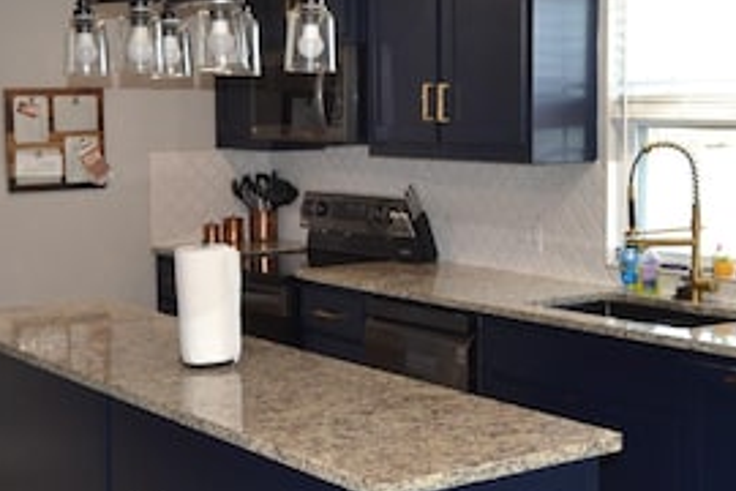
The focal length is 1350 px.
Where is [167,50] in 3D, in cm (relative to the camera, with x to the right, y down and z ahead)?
(-46, -45, 309)

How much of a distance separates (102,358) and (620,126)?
7.25 feet

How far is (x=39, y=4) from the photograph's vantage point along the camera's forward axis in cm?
588

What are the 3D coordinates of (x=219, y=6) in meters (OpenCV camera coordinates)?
(-0.32, -0.52, 2.94)

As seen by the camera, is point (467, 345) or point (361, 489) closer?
point (361, 489)

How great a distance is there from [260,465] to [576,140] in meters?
2.42

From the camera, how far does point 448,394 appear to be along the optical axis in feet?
9.87

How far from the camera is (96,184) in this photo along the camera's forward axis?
241 inches

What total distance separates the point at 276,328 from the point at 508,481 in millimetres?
2964

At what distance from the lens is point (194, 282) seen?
322 cm

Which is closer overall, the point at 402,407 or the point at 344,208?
the point at 402,407

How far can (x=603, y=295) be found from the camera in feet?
15.0

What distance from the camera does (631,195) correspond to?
437cm

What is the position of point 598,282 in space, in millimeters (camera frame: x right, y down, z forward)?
(828, 132, 4836)

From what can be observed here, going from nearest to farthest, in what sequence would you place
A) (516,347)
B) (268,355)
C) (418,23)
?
(268,355)
(516,347)
(418,23)

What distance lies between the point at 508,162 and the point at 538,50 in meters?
0.42

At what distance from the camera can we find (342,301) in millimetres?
5080

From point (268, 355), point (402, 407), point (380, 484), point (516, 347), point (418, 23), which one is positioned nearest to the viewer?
point (380, 484)

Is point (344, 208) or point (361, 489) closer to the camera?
point (361, 489)

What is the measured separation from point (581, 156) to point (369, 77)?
103 cm

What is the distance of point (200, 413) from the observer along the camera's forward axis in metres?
2.79

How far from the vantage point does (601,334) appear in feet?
12.9

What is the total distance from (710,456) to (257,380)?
4.31 ft
